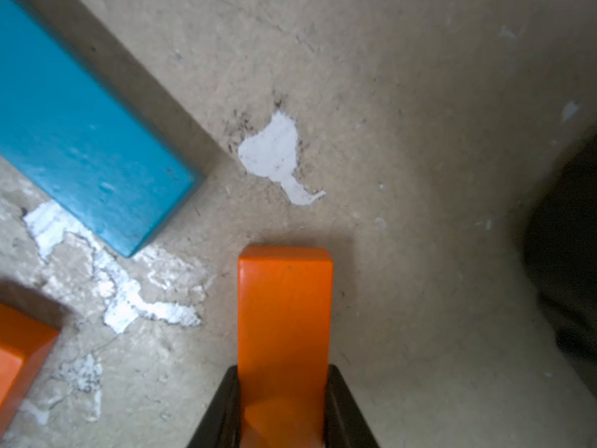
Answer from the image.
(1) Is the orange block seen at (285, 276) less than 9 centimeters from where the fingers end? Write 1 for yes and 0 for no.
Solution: 1
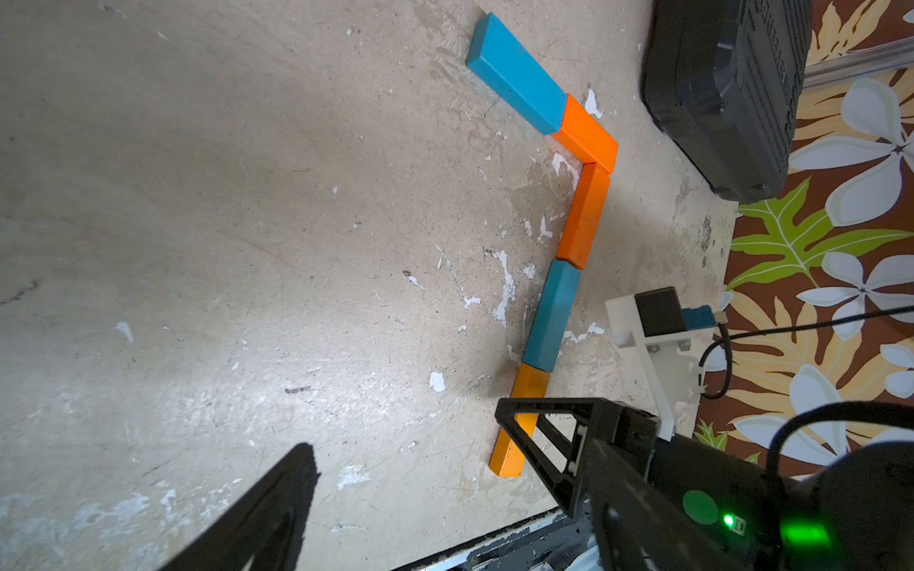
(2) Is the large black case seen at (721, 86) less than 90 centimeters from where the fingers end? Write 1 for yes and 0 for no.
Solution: 1
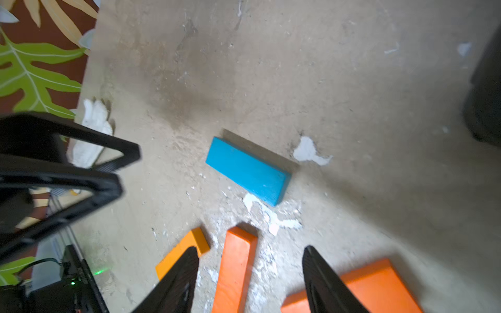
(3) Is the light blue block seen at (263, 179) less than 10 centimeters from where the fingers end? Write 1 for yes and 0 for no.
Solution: 1
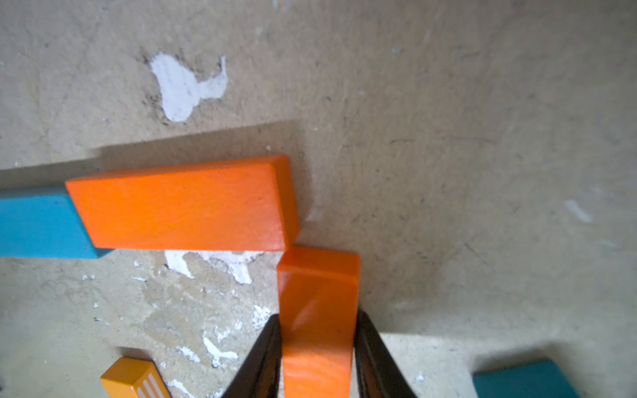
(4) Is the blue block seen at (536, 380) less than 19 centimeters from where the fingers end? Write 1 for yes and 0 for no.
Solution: 1
